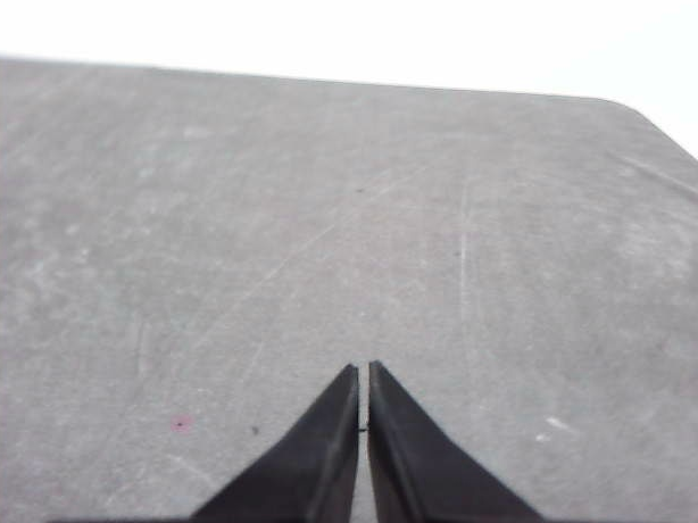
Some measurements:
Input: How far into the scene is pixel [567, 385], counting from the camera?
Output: Approx. 11.5 inches
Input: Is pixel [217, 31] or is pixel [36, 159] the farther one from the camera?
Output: Pixel [217, 31]
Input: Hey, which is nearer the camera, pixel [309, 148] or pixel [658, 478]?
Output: Pixel [658, 478]
